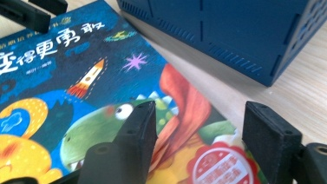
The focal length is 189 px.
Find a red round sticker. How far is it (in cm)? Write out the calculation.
Position in the image: (227, 173)
Edge pixels: (188, 174), (257, 174)
Size in the image = 257 - 188 = 69 px
True size ~ 3.3 cm
Depth = focal length * true size / size in the image = 189 * 3.3 / 69 = 9.0 cm
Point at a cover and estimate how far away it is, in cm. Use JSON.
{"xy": [87, 65], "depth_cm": 18.0}
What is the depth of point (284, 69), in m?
0.192
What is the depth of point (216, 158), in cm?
10.4
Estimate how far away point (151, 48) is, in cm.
18.5
